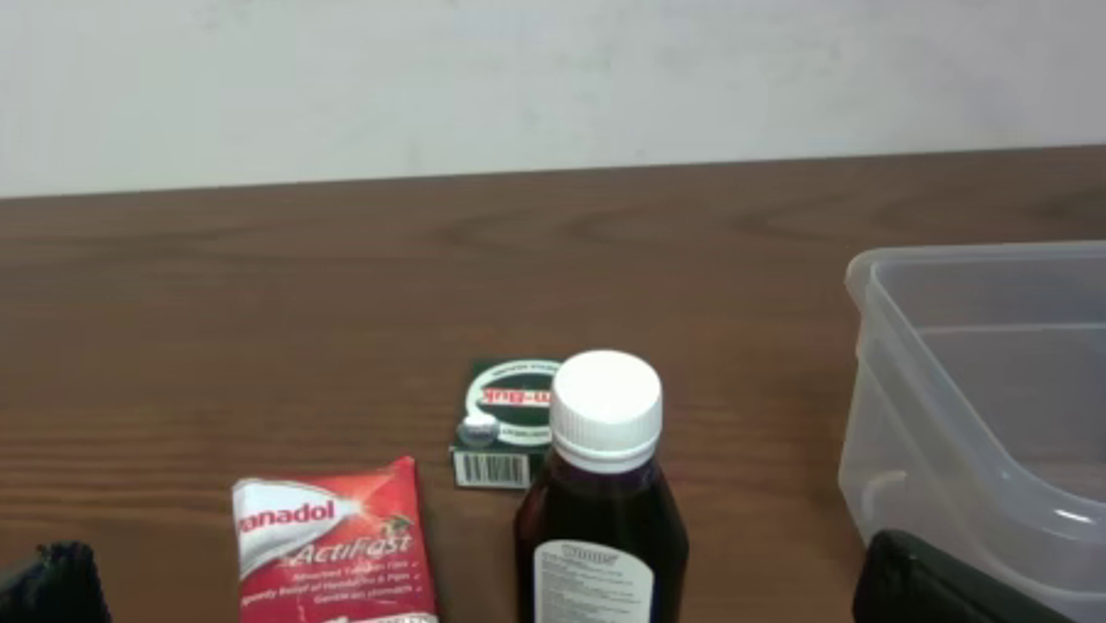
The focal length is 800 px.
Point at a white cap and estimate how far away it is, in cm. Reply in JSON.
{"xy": [604, 383], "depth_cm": 21.4}
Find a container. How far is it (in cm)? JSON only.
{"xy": [1033, 344], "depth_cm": 30.0}
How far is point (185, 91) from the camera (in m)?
0.591
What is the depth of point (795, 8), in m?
0.549
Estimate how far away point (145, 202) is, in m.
0.614
